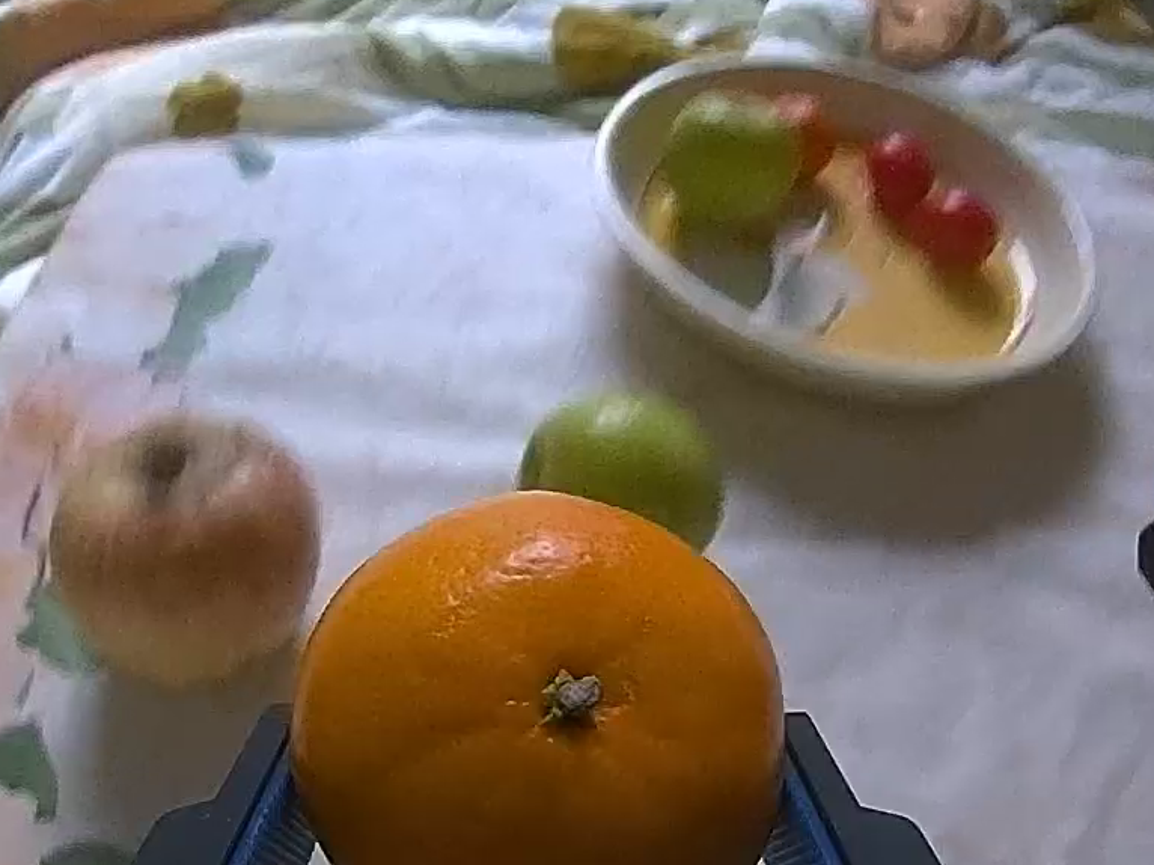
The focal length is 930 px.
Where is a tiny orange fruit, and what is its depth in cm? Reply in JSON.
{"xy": [534, 740], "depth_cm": 8.4}
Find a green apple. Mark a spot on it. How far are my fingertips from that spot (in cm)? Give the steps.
Where the fingertips would meet: pixel (540, 732), depth ~ 13.1 cm
Green apple: pixel (618, 448), depth ~ 22.9 cm
Ahead = object depth - fingertip depth = 22.9 - 13.1 = 9.8 cm
Right of the fingertips ~ 1.9 cm
Down from the fingertips ~ -4.5 cm
Distance = sqrt(ahead**2 + right**2 + down**2) = sqrt(9.8**2 + 1.9**2 + (-4.5)**2) = 10.9 cm
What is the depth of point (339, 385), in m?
0.306
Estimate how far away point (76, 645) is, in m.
0.249
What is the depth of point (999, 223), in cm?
35.1
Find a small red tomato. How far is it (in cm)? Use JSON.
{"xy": [894, 161], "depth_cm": 34.3}
